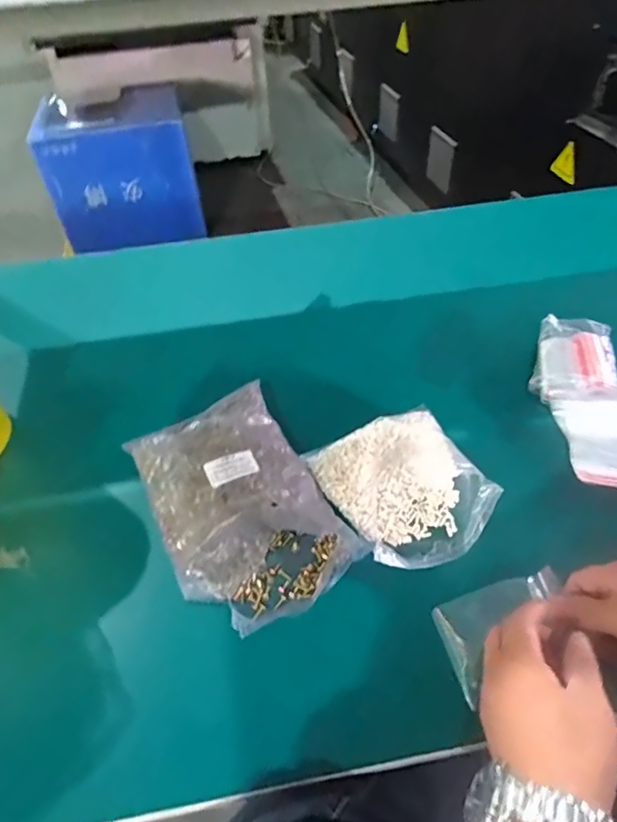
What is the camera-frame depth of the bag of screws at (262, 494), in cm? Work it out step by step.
Opposite edges: (198, 414), (297, 614)
Actual span across the line of sight ≈ 22.6 cm
Span in the image = √((297 - 198)² + (614 - 414)²) = 223 px
Focal length ≈ 530 px
Distance from the camera = focal length · actual span / span in the image = 530 · 22.6 / 223 = 53.7 cm
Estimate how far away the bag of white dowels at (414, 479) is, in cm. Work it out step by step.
Opposite edges: (363, 427), (463, 556)
Actual span across the line of sight ≈ 16.9 cm
Span in the image = √((463 - 363)² + (556 - 427)²) = 163 px
Distance from the camera = focal length · actual span / span in the image = 530 · 16.9 / 163 = 55.0 cm
